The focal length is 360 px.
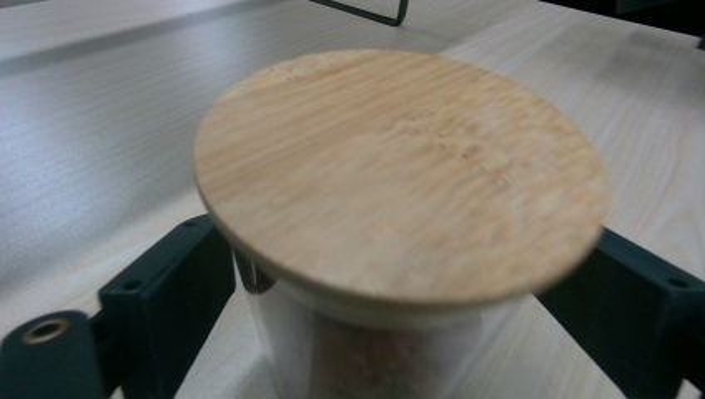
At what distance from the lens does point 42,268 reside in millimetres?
191

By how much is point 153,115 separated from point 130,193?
97 millimetres

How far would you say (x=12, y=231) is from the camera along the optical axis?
207mm

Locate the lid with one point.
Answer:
[399, 175]

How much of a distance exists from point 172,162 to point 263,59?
181 millimetres

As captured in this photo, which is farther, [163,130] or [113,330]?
[163,130]

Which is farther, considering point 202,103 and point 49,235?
point 202,103

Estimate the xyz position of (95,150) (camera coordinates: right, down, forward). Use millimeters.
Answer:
(-190, -37, 264)

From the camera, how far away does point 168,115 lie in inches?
11.85

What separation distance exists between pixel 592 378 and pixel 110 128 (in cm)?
34.7

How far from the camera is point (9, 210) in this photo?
21.8 cm

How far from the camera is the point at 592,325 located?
3.06 inches

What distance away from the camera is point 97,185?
0.238m

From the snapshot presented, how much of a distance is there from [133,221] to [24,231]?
2.33 inches

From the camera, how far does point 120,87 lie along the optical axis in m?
0.331

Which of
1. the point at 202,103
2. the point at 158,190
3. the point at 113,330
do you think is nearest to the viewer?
the point at 113,330

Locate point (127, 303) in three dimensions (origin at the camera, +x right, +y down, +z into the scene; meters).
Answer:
(-0.039, 0.018, 0.062)

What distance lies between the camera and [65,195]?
0.230 metres
